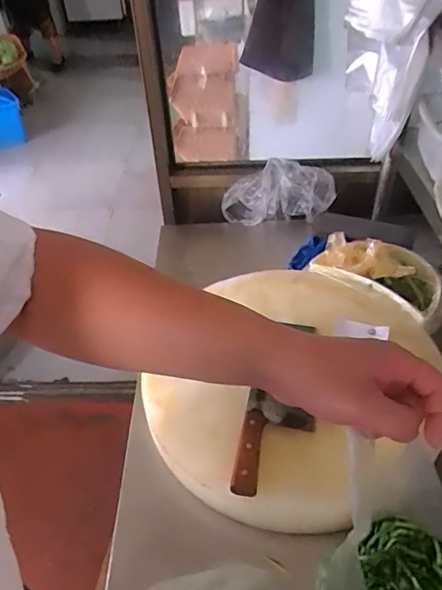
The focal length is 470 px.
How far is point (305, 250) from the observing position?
1.042 metres

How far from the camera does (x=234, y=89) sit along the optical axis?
2.286 metres

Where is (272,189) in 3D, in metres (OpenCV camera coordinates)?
(0.125, -0.254, 1.145)

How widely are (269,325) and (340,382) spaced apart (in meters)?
0.079

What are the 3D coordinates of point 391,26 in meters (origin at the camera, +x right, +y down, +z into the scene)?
(0.290, -0.456, 0.818)

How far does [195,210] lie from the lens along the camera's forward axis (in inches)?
47.38

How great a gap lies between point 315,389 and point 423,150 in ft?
2.127

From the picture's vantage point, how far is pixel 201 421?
0.664 metres

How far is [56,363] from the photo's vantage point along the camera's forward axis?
189.5 centimetres

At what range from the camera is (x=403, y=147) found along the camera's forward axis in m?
1.037

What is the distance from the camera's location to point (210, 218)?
120.0 centimetres

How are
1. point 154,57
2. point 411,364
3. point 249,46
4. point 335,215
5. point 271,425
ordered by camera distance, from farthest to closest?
point 249,46
point 335,215
point 154,57
point 271,425
point 411,364

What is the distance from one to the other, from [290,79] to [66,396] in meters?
1.581

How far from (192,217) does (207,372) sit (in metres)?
0.856

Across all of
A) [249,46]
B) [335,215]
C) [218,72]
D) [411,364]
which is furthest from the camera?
[218,72]

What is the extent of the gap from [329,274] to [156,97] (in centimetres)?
53.0

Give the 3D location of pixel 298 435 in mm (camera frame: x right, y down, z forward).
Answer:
(107, 196, 643)

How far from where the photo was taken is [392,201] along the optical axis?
108.7 cm

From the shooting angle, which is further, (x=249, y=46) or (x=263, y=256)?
(x=249, y=46)

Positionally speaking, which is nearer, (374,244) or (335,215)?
(374,244)

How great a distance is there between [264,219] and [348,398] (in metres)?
0.899

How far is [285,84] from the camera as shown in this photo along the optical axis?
208.1cm

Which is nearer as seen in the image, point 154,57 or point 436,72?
point 436,72
